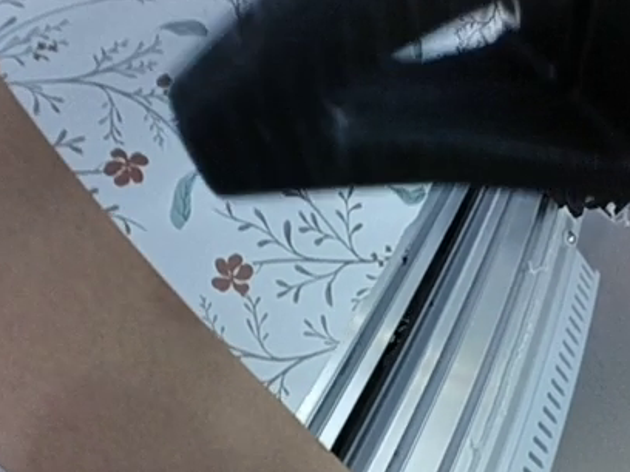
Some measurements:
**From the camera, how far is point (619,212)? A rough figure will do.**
45 cm.

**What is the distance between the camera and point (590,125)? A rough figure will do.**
Estimated at 7 cm.

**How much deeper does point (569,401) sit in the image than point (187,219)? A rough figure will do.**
Looks like 10 cm.

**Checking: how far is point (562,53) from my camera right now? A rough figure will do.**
7 cm, roughly.

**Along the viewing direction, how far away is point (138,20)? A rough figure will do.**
The camera is 23 cm from point (138,20).

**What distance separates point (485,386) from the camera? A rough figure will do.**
It's roughly 28 cm from the lens.

